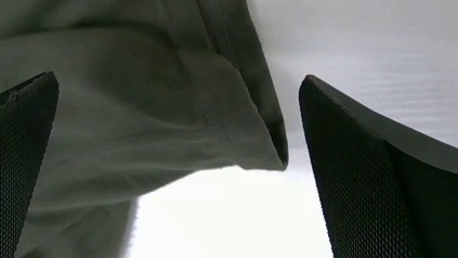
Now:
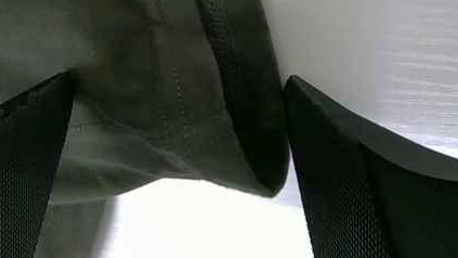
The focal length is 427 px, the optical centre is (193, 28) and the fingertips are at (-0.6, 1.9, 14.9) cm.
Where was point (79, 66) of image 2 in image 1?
[115, 84]
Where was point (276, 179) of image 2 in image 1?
[280, 153]
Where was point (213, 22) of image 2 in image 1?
[219, 43]
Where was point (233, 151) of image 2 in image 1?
[261, 130]
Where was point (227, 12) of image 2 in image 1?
[229, 35]
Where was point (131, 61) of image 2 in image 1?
[162, 76]
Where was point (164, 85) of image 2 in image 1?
[195, 89]
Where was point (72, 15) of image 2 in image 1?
[110, 44]
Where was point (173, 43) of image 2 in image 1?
[195, 59]
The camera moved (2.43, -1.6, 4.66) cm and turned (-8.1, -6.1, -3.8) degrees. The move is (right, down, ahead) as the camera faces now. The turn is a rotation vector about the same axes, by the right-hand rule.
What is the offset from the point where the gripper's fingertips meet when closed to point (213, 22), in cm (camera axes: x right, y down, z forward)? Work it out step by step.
In image 1: (219, 43)
Lens distortion: small
With the camera's turn undone = (219, 43) rotated by (8.1, 6.1, 3.8) degrees = (266, -14)
Parallax in x = 266 - 213 = 53 px
Pixels from centre = 266 - 193 = 73 px
Depth = (focal length · move right - pixels from centre · move ahead) / parallax = (427 · 2.43 - 73 · 4.66) / 53 = (1037.61 - 340.18) / 53 = 697.43 / 53 = 13.2 cm
Right of the camera = (x - centre x) · depth / focal length = (213 - 193) · 13.2 / 427 = 0.6 cm
Down from the camera = (y - centre y) · depth / focal length = (22 - 28) · 13.2 / 427 = -0.2 cm
Offset = (right, down, depth) - fingertips = (0.6, -0.2, 13.2) - (-0.6, 1.9, 14.9) = (1.2, -2.1, -1.7) cm
Between the fingers? no
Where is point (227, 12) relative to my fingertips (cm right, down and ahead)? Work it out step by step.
In image 1: (229, 35)
Lens distortion: small
With the camera's turn undone = (229, 35) rotated by (8.1, 6.1, 3.8) degrees = (277, -22)
Parallax in x = 277 - 227 = 50 px
Pixels from centre = 277 - 193 = 84 px
Depth = (focal length · move right - pixels from centre · move ahead) / parallax = (427 · 2.43 - 84 · 4.66) / 50 = (1037.61 - 391.44) / 50 = 646.17 / 50 = 12.9 cm
Right of the camera = (x - centre x) · depth / focal length = (227 - 193) · 12.9 / 427 = 1.0 cm
Down from the camera = (y - centre y) · depth / focal length = (12 - 28) · 12.9 / 427 = -0.5 cm
Offset = (right, down, depth) - fingertips = (1.0, -0.5, 12.9) - (-0.6, 1.9, 14.9) = (1.6, -2.4, -2.0) cm
Between the fingers? no
